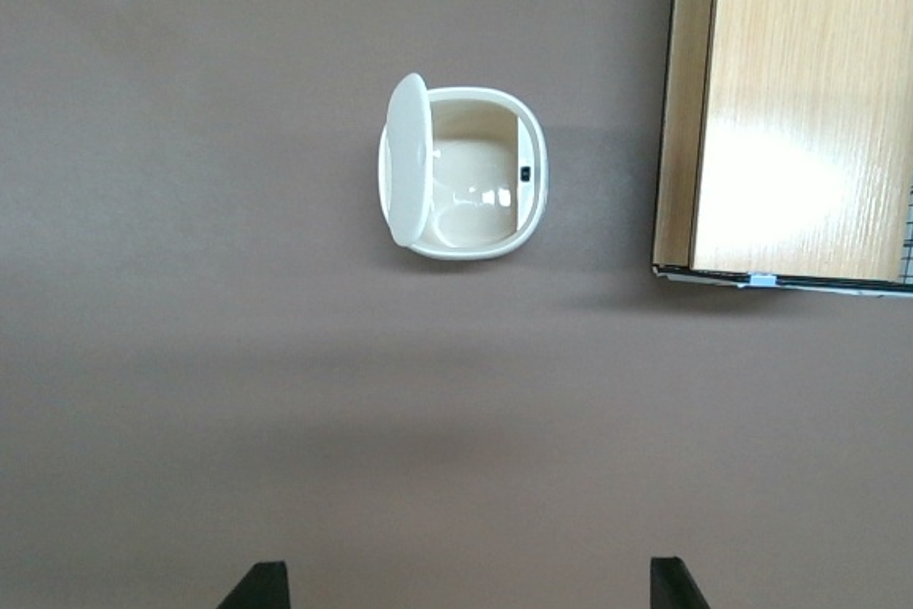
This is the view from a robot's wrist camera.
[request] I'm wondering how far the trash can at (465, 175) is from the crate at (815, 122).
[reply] approx. 31.1cm
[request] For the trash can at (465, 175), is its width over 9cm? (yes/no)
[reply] yes
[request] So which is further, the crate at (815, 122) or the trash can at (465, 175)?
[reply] the trash can
